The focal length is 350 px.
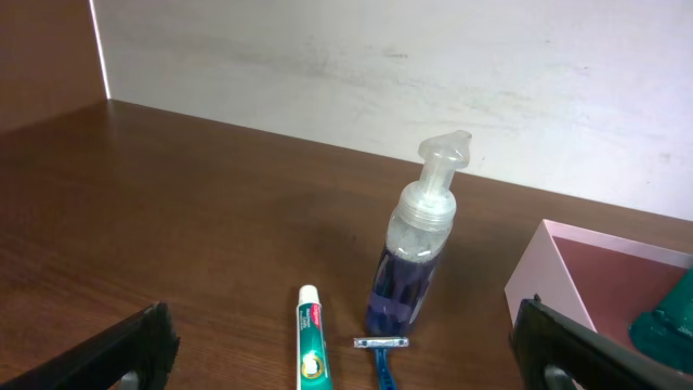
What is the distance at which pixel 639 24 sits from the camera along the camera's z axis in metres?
0.478

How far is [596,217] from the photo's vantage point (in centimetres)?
55.5

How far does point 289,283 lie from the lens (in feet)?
1.116

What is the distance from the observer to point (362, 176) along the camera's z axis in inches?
21.85

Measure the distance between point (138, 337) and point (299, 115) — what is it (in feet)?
1.882

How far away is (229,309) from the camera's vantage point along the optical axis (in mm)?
304

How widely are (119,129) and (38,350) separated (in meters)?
0.418

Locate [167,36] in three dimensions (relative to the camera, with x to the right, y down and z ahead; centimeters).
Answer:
(-30.5, -27.0, 59.1)

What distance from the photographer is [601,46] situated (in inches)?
19.59

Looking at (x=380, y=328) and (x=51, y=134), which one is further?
(x=51, y=134)

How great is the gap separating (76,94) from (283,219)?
47.1 centimetres

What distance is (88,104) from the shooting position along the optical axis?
0.627 meters

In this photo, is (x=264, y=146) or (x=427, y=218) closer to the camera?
(x=427, y=218)

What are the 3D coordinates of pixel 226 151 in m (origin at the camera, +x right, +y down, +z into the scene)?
(-0.192, -0.071, 0.559)

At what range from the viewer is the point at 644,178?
57.6cm

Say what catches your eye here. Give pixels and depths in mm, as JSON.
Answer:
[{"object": "plain white wall", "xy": [433, 65], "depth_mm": 548}]

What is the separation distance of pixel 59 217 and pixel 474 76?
0.574 meters

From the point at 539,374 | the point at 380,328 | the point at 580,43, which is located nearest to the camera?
the point at 539,374
